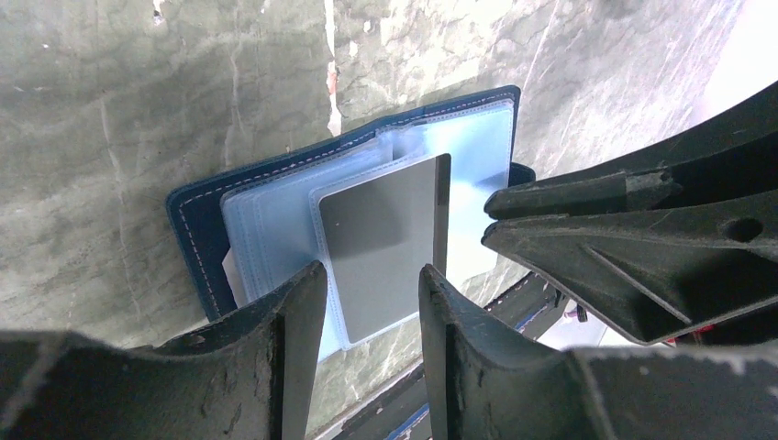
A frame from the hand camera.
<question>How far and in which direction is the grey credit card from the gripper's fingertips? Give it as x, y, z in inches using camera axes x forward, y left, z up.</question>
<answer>(0.3, -0.2, 0.8)</answer>
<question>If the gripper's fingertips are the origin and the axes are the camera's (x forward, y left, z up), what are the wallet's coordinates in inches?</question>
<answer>(-0.1, 0.1, 1.0)</answer>
